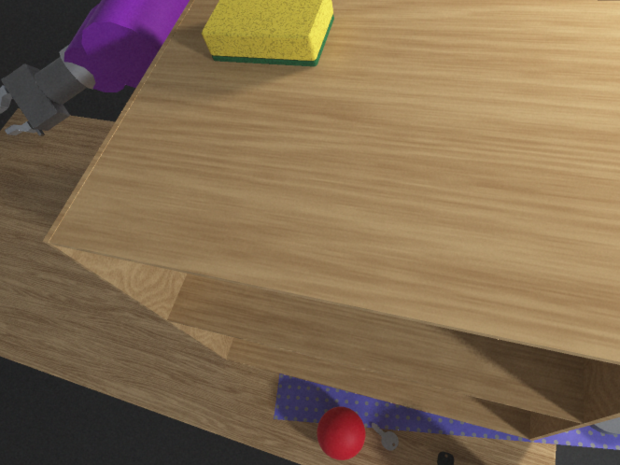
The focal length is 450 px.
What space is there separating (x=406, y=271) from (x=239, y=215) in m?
0.13

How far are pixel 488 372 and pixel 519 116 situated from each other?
0.849ft

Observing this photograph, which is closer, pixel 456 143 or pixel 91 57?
pixel 456 143

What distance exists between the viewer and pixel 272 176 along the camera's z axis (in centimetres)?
35.6

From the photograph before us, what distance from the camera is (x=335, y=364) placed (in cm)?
69.2

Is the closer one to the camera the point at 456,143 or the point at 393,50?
the point at 456,143

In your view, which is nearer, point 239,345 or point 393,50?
point 393,50

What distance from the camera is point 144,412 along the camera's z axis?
1.51 meters

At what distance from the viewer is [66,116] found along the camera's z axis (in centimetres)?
86.9

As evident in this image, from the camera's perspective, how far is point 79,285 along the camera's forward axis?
855 millimetres

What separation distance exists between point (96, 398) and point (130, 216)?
146.2cm

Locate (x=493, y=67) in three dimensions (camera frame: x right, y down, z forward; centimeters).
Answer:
(15.4, -13.8, 36.7)

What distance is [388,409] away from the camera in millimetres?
654

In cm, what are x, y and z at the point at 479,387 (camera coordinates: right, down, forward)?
(17.0, 15.6, 44.8)

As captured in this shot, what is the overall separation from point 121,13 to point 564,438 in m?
0.78

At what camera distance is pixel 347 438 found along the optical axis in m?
0.59

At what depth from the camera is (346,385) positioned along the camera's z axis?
675 mm
